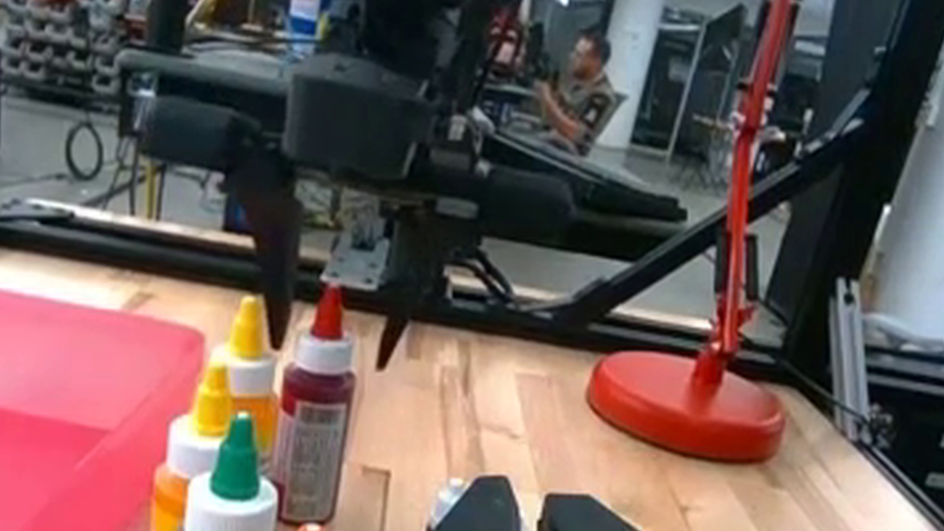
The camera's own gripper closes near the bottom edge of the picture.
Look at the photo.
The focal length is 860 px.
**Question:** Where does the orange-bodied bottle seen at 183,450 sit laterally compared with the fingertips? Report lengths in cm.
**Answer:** 10.4 cm left, approximately.

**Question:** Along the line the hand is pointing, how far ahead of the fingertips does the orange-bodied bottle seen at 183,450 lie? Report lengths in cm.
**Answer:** Around 16.4 cm to go.

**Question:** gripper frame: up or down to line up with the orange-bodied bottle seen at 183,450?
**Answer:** Shift down.

